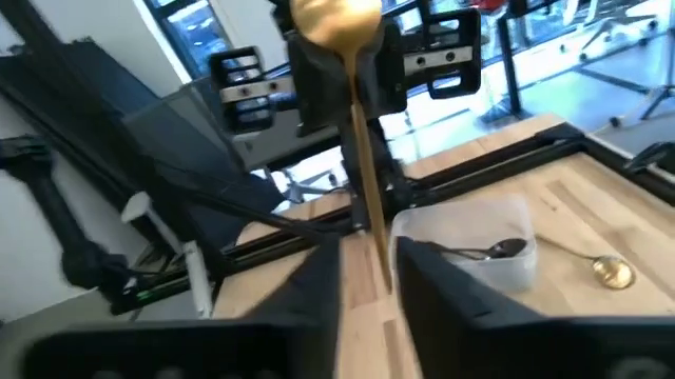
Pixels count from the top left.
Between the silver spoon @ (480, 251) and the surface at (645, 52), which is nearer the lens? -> The silver spoon @ (480, 251)
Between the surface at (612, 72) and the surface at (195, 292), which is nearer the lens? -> The surface at (195, 292)
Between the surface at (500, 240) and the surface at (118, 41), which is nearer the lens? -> The surface at (500, 240)
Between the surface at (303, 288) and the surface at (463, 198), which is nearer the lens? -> The surface at (303, 288)
